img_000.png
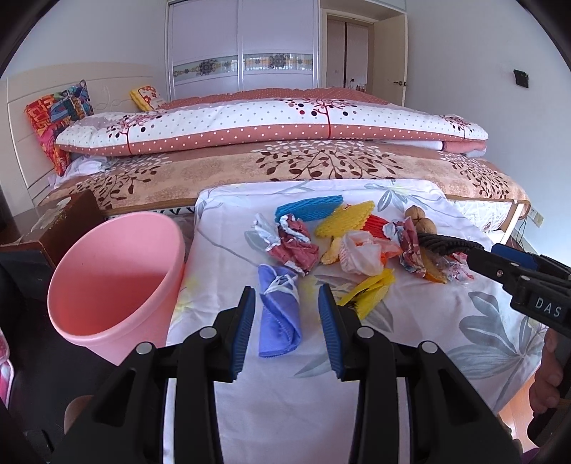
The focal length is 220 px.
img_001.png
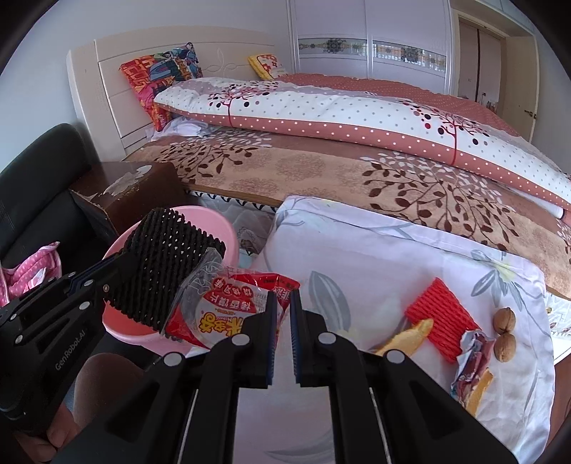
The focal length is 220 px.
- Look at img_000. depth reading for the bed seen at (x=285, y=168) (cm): 46.0
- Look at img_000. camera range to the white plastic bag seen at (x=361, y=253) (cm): 20.5
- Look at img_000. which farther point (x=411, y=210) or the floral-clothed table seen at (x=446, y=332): point (x=411, y=210)
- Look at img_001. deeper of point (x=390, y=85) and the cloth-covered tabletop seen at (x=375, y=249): point (x=390, y=85)
